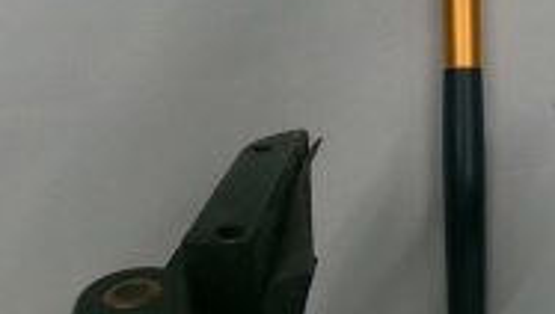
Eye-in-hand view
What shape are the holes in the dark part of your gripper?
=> Round
30 centimeters: is the surface at (x=114, y=247) farther than that from the camera? (yes/no)
=> no
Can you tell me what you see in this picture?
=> I see a dark gripper part with holes in it at the bottom, and a thin dark and gold stick-like object standing upright on the right, against a plain grey surface.
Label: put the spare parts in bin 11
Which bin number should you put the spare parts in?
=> The spare parts should go in bin 11.
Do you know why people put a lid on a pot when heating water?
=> A lid keeps the heat in, so the water boils faster.
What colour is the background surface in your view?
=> Light grey
